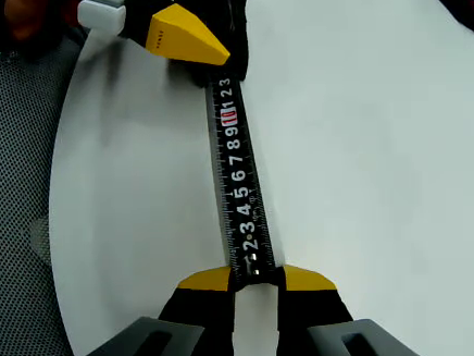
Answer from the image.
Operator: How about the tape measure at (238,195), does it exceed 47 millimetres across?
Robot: No
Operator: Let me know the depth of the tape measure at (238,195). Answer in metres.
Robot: 0.117 metres
